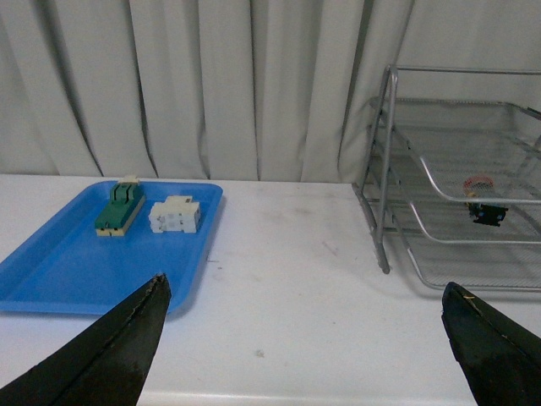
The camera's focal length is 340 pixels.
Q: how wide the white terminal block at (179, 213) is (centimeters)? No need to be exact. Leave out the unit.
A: 8
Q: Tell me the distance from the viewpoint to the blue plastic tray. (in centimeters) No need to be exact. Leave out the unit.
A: 49
